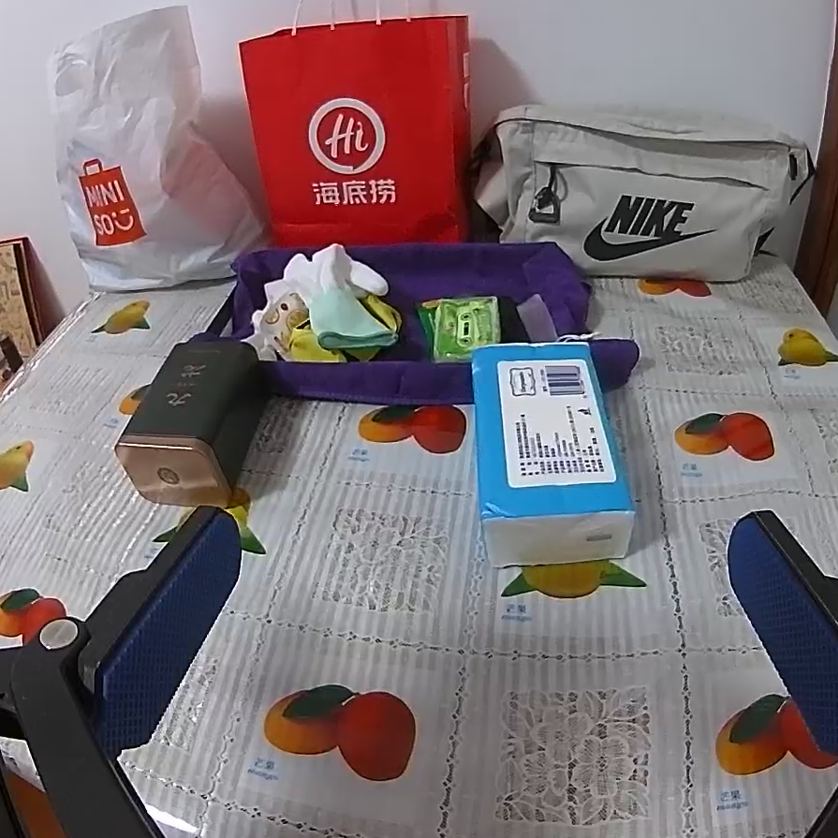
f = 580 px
If you set aside whichever of the grey Nike pouch and the blue tissue pack is farther from the camera, is the grey Nike pouch what remains?

No

Measuring in pixels up from the bottom edge of the photo, is the blue tissue pack at a lesser height than the grey Nike pouch?

Yes

Suppose the wrist-camera picture is spun 180 degrees. Of the grey Nike pouch or the blue tissue pack, which ends up closer to the image's top?

The blue tissue pack

